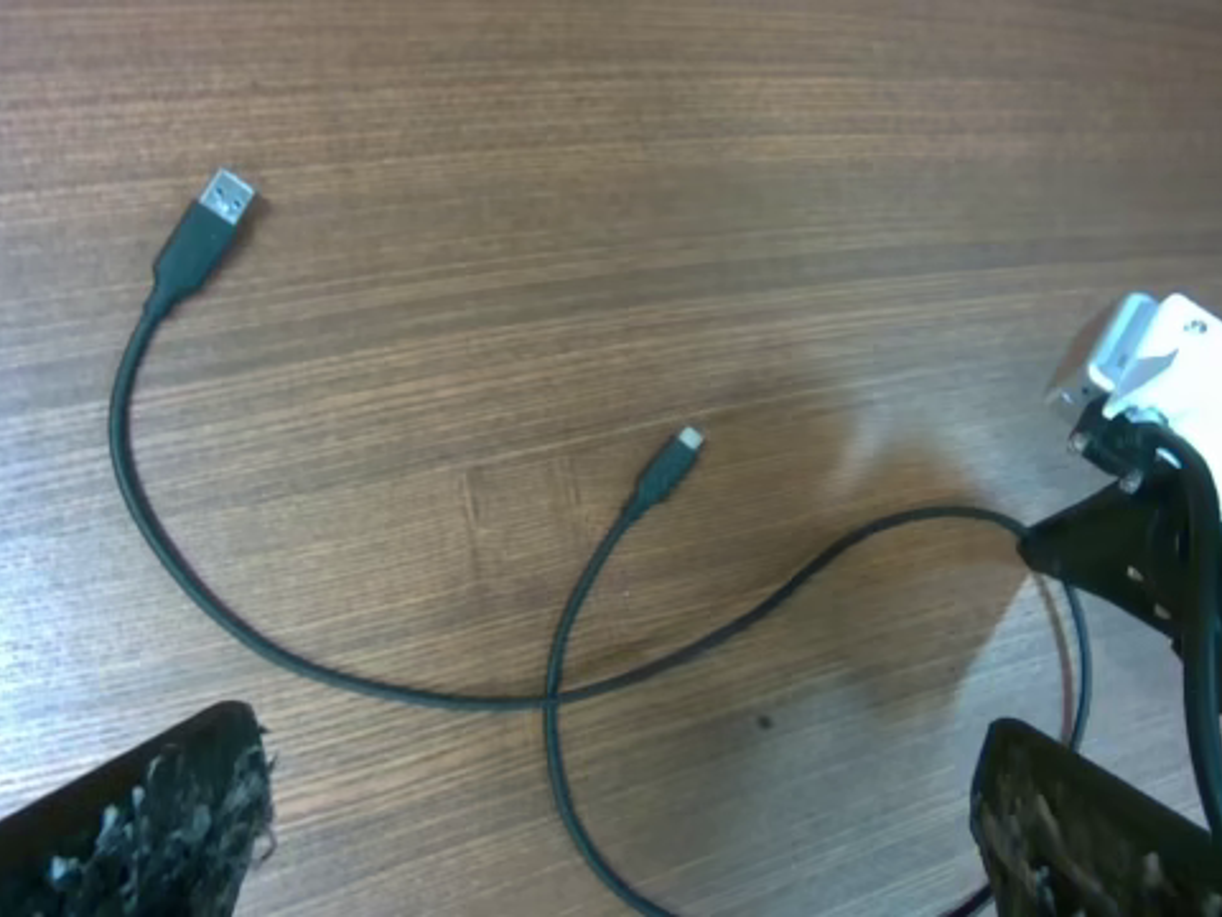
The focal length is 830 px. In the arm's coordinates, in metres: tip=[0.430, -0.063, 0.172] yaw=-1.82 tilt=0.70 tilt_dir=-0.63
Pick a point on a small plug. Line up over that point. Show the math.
Small plug: at (686, 444)
Spot straight below the gripper: (455, 663)
Offset right in the picture ≈ 0.078 m
Offset up in the picture ≈ 0.078 m
Picture right, in the arm's axes = (cos(yaw), sin(yaw)) = (cos(-1.82), sin(-1.82)) = (-0.247, -0.969)
Picture up, in the arm's axes = (-sin(yaw), cos(yaw)) = (0.969, -0.247)
Move = offset right · picture right + offset up · picture up = 0.078 · (-0.247, -0.969) + 0.078 · (0.969, -0.247) = (0.056, -0.095) m
Goal = tip + move = (0.430, -0.063) + (0.056, -0.095) = (0.486, -0.158) m
Length of the move = √(0.056² + (-0.095)²) = 0.110 m
Lined up to begin with (within 0.02 m)? 0.110 ≥ 0.02, so no
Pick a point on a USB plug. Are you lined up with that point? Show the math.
USB plug: at (225, 205)
Spot straight below the gripper: (455, 663)
Offset right in the picture ≈ -0.079 m
Offset up in the picture ≈ 0.141 m
Picture right, in the arm's axes = (cos(yaw), sin(yaw)) = (cos(-1.82), sin(-1.82)) = (-0.247, -0.969)
Picture up, in the arm's axes = (-sin(yaw), cos(yaw)) = (0.969, -0.247)
Move = offset right · picture right + offset up · picture up = -0.079 · (-0.247, -0.969) + 0.141 · (0.969, -0.247) = (0.156, 0.042) m
Goal = tip + move = (0.430, -0.063) + (0.156, 0.042) = (0.586, -0.021) m
Length of the move = √(0.156² + 0.042²) = 0.162 m
Lined up (within 0.02 m)? 0.162 ≥ 0.02, so no
